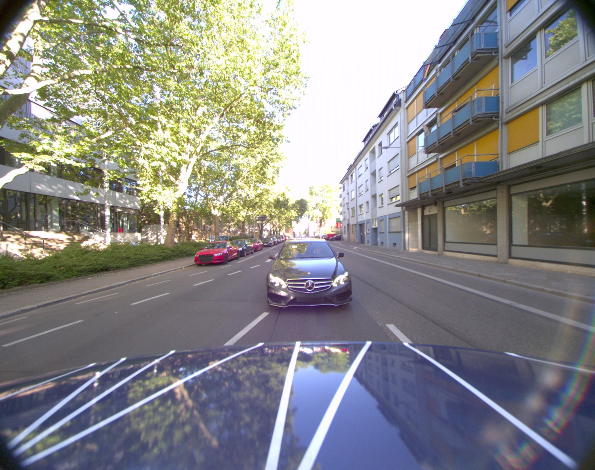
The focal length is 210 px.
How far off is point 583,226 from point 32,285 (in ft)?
87.7

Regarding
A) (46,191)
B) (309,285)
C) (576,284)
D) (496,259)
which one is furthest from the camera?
(46,191)

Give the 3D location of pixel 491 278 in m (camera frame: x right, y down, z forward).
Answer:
(6.77, 1.45, 7.32)

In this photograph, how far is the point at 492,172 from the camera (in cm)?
901

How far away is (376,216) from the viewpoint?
24.4 m

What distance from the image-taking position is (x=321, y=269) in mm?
4719

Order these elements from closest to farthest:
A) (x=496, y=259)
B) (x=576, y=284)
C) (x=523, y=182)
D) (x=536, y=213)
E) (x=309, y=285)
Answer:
(x=309, y=285)
(x=576, y=284)
(x=523, y=182)
(x=496, y=259)
(x=536, y=213)

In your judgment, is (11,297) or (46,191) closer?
(11,297)

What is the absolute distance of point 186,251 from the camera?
51.7 ft

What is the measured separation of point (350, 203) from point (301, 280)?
114ft

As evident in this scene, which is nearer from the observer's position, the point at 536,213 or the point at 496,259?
the point at 496,259

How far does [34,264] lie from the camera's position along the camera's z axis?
8.04m

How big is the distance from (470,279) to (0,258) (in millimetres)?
16916

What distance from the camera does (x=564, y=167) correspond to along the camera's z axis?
263 inches

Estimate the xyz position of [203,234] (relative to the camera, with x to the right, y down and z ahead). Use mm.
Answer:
(-23311, -789, 51418)

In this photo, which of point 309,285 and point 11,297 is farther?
point 11,297

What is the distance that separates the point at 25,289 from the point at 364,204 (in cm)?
2916

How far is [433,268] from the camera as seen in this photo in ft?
33.1

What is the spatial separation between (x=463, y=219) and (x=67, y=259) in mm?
20469

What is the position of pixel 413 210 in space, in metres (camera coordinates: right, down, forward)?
(9.22, -2.18, 16.83)

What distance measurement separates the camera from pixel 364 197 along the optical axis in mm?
28855

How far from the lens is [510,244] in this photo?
28.8 feet

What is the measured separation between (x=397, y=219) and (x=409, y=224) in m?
2.25
